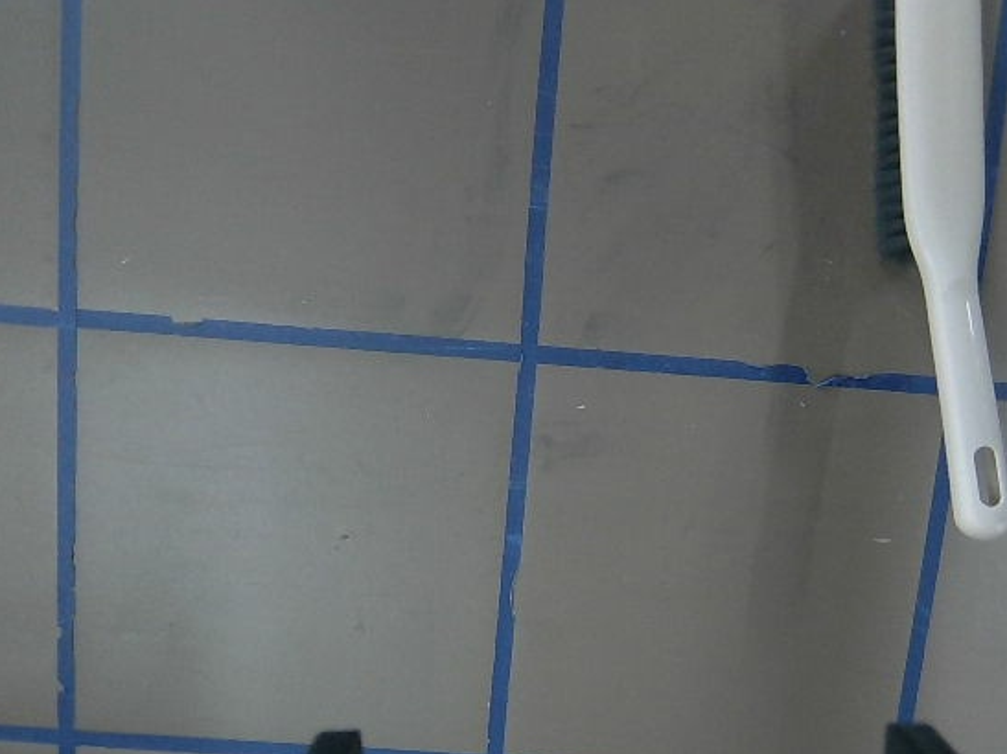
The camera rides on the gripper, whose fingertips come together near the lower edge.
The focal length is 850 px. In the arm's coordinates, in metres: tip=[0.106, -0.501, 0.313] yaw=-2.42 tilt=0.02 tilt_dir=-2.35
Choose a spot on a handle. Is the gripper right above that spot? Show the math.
Handle: at (980, 484)
Going straight down, the gripper lands at: (565, 491)
Error right in the image ≈ 0.192 m
Error up in the image ≈ 0.011 m
Image right, in the arm's axes = (cos(yaw), sin(yaw)) = (cos(-2.42), sin(-2.42)) = (-0.751, -0.661)
Image up, in the arm's axes = (-sin(yaw), cos(yaw)) = (0.661, -0.751)
Move = error right * image right + error up * image up = 0.192 * (-0.751, -0.661) + 0.011 * (0.661, -0.751) = (-0.137, -0.135) m
Goal = tip + move = (0.106, -0.501) + (-0.137, -0.135) = (-0.031, -0.636) m
Distance to move = sqrt((-0.137)^2 + (-0.135)^2) = 0.192 m
Lined up (within 0.02 m)? 0.192 >= 0.02, so no
